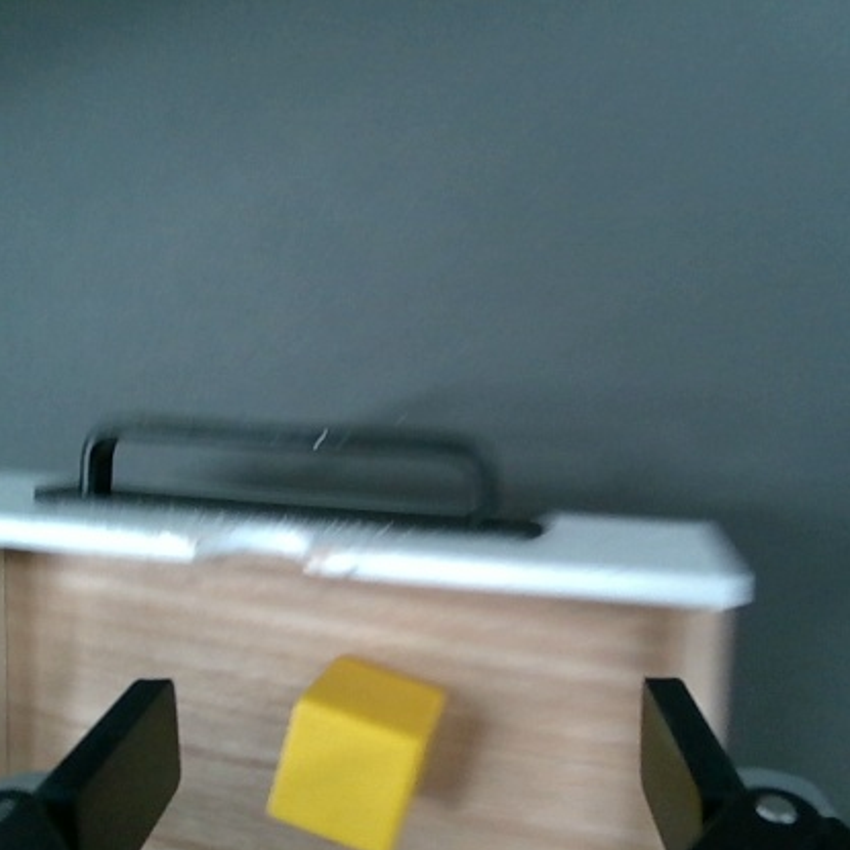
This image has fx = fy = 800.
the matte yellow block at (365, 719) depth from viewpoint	294 millimetres
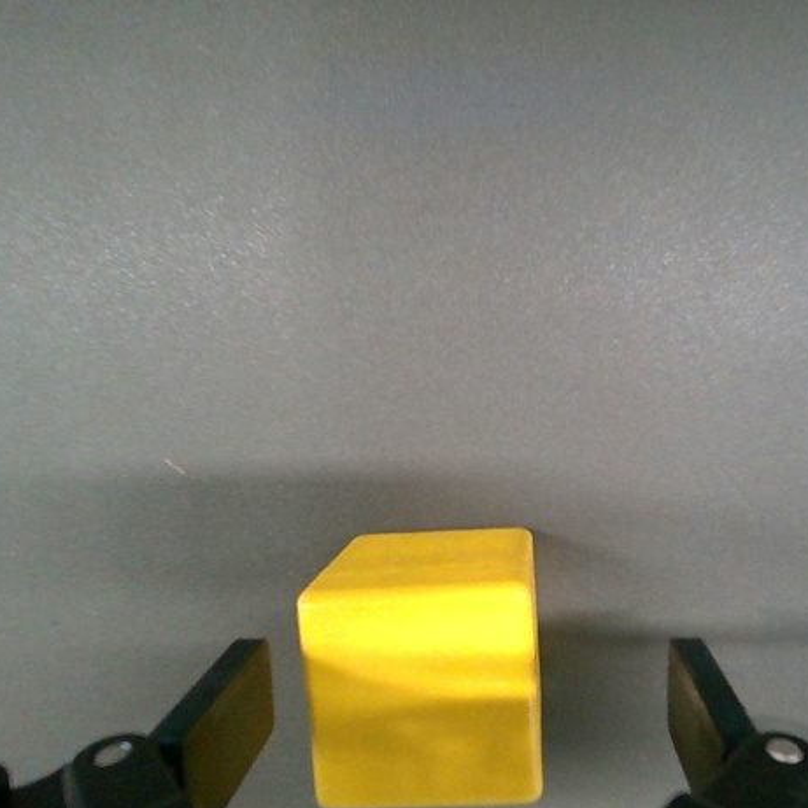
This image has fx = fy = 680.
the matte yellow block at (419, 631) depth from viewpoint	131 millimetres
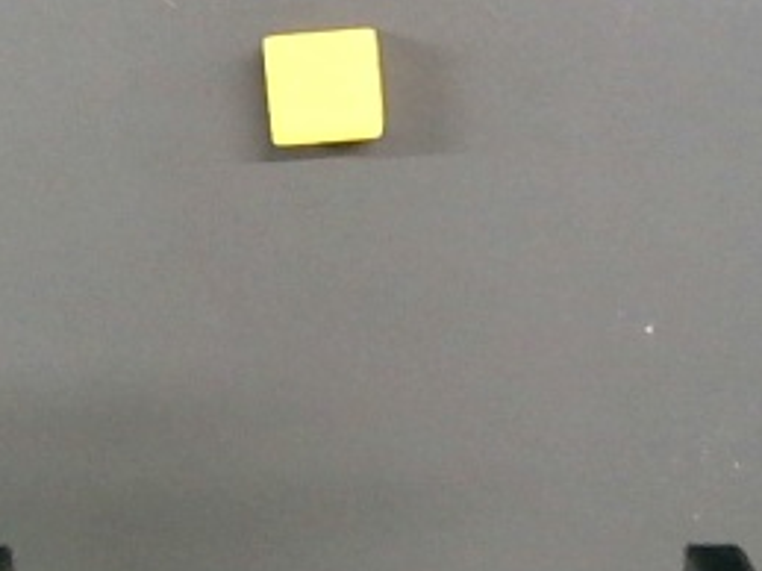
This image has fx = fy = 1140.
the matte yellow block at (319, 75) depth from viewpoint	508 millimetres
